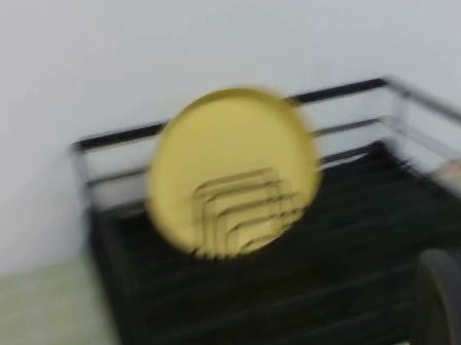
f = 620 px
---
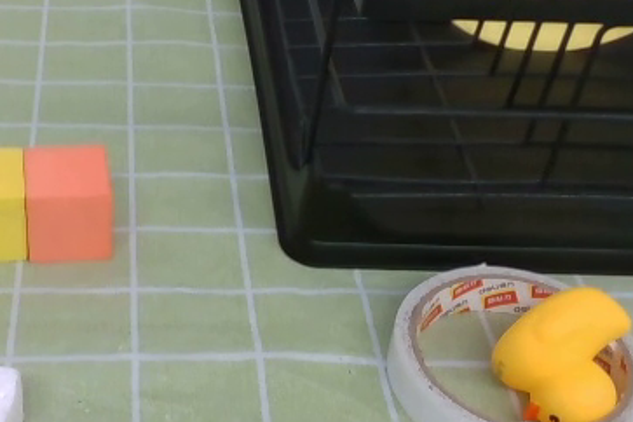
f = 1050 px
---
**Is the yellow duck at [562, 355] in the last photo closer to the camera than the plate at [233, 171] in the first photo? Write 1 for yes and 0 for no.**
1

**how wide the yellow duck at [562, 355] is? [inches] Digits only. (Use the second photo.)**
1.9

